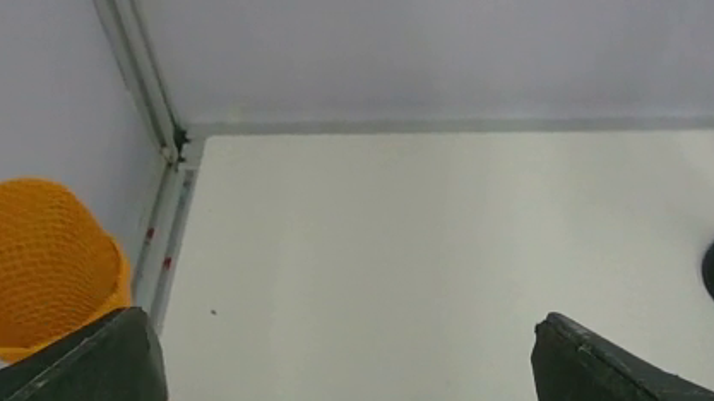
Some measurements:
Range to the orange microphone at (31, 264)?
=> Approx. 7.4 inches.
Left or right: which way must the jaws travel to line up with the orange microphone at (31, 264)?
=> Left.
